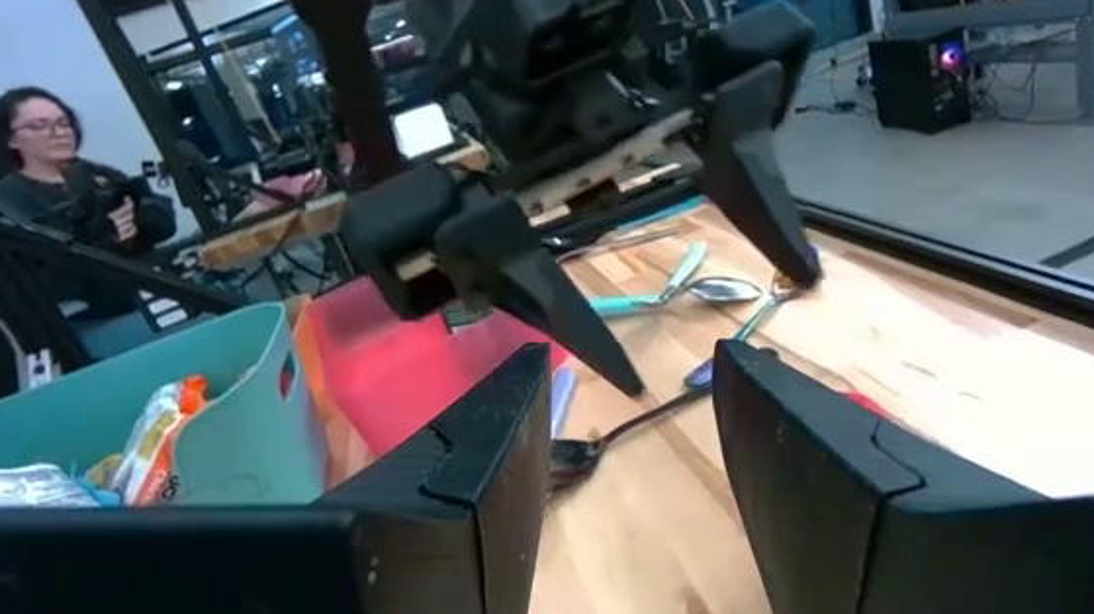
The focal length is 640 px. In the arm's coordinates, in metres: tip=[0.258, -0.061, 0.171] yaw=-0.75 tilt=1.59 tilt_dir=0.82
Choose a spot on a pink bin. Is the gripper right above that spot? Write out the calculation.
Pink bin: at (402, 366)
Spot straight below the gripper: below the image
Offset right in the image ≈ -0.187 m
Offset up in the image ≈ 0.304 m
Image right, in the arm's axes = (cos(yaw), sin(yaw)) = (cos(-0.75), sin(-0.75)) = (0.732, -0.682)
Image up, in the arm's axes = (-sin(yaw), cos(yaw)) = (0.682, 0.732)
Move = offset right × image right + offset up × image up = -0.187 × (0.732, -0.682) + 0.304 × (0.682, 0.732) = (0.070, 0.350) m
New position = tip + move = (0.258, -0.061) + (0.070, 0.350) = (0.328, 0.289) m
Length of the move = √(0.070² + 0.350²) = 0.357 m
Lined up (within 0.02 m)? 0.357 ≥ 0.02, so no
